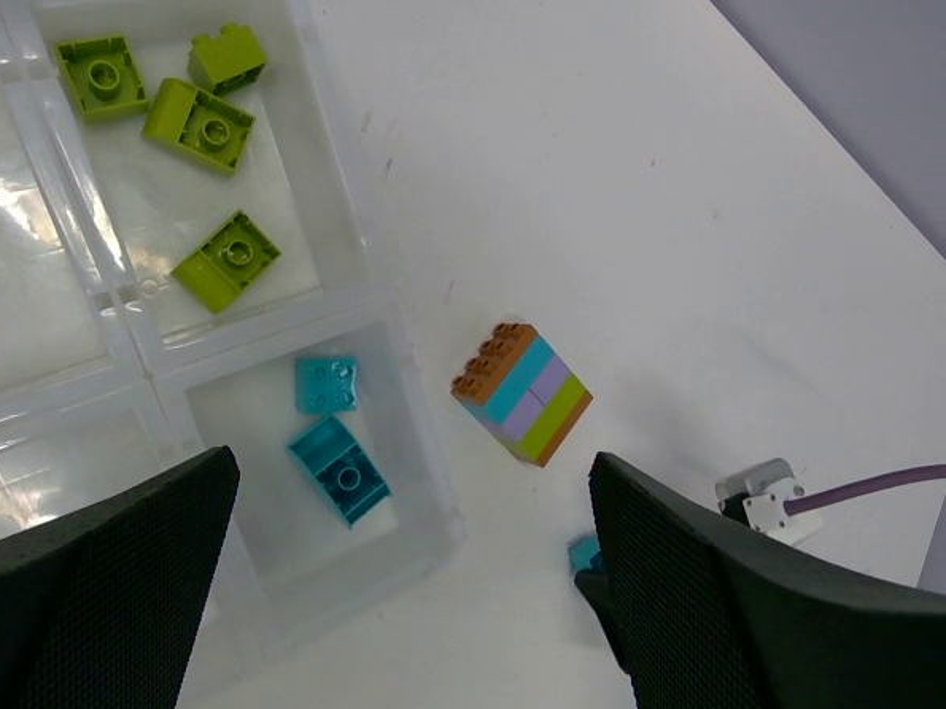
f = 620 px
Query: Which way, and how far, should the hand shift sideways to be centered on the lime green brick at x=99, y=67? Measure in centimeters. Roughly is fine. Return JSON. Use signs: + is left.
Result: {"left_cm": 16}
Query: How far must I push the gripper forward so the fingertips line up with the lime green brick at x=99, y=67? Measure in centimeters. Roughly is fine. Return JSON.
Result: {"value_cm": 22}
